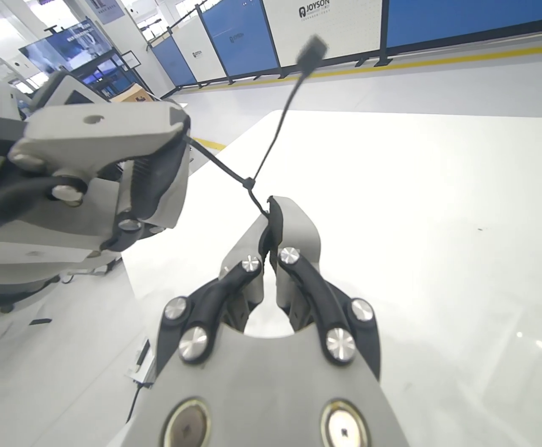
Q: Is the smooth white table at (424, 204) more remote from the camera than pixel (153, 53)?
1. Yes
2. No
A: 2
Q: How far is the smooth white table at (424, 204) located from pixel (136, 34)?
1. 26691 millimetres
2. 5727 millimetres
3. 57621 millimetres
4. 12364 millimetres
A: 2
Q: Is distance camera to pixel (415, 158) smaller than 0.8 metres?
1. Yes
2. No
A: 1
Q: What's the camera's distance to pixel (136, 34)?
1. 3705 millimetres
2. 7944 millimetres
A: 1
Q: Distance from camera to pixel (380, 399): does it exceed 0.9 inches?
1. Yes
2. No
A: 1
